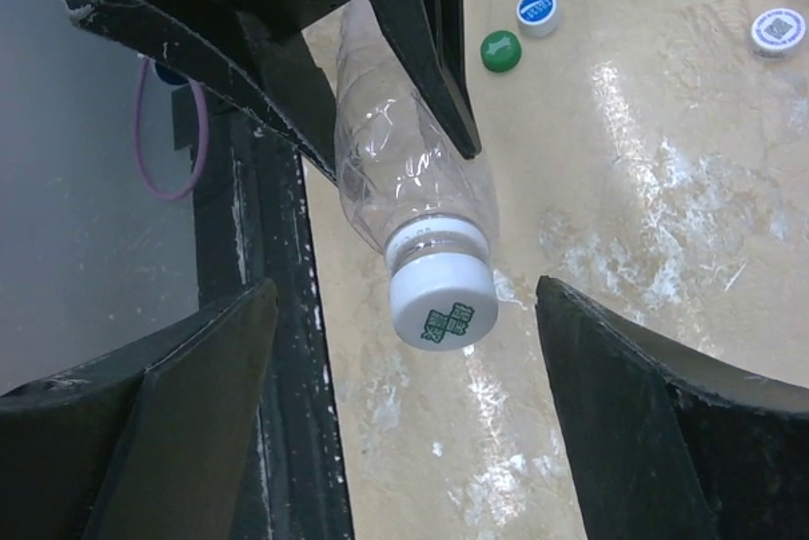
- Give the depth of the white bottle cap at (x=778, y=31) relative to the camera.
A) 0.323 meters B) 0.469 meters
- A
- is the green cap at (x=499, y=48) on the gripper's right side
A) No B) Yes
- B
- Where does the white bottle cap at (x=778, y=31) sit laterally compared with the fingertips?
A) 0.232 meters to the right B) 0.232 meters to the left
- A
- Is the green cap at (x=499, y=48) still farther away than 0.1 meters along the line the tool tip is pointing?
A) No B) Yes
- B
